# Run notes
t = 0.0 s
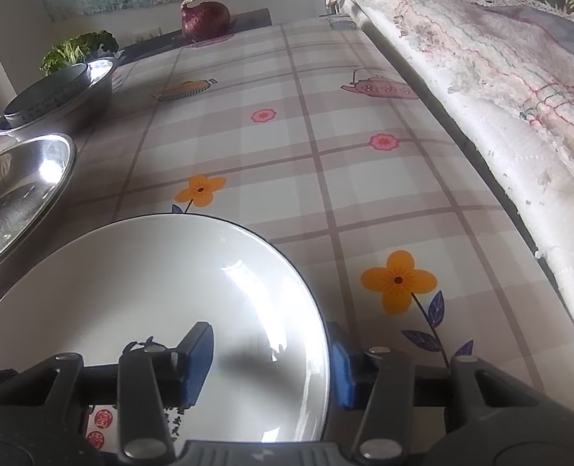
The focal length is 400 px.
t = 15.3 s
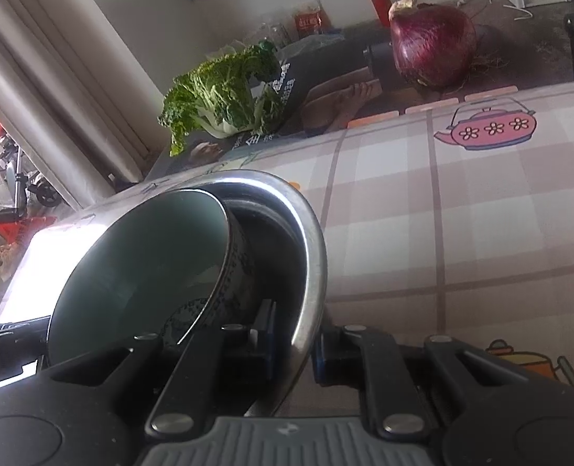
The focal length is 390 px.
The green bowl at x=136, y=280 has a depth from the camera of 18.9 cm.
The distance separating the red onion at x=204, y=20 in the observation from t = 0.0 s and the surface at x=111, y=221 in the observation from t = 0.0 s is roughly 51.9 cm.
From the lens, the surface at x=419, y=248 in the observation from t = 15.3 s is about 20.6 cm away.
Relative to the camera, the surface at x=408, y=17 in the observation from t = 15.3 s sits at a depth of 33.5 cm.
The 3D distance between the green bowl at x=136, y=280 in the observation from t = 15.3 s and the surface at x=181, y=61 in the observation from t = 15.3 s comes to 169.6 cm.
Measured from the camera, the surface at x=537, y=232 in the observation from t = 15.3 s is 17.4 cm away.
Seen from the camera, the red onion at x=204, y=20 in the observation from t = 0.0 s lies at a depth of 62.7 cm.
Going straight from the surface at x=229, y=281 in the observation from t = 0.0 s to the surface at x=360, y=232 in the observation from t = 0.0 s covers 8.1 cm.
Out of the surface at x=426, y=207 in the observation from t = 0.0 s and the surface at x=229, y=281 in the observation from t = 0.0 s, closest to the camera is the surface at x=229, y=281 in the observation from t = 0.0 s.
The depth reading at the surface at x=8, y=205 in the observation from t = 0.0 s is 30.7 cm.
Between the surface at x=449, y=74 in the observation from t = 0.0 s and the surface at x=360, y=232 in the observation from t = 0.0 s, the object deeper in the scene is the surface at x=449, y=74 in the observation from t = 0.0 s.
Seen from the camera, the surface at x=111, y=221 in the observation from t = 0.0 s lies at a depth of 26.3 cm.
